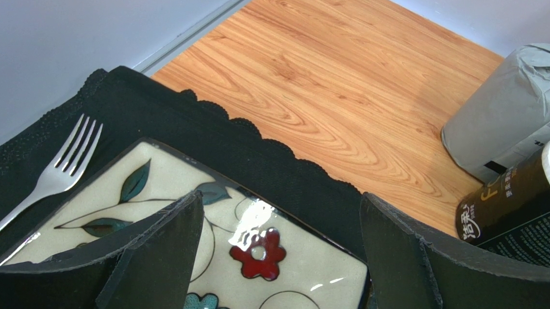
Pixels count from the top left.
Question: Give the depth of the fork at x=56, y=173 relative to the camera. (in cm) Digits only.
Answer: 24.3

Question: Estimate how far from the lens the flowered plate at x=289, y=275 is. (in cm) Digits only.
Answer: 22.1

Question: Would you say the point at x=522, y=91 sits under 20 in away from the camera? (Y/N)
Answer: Y

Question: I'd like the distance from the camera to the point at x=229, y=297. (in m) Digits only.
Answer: 0.209

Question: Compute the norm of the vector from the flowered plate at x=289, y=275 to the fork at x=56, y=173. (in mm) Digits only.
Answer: 192

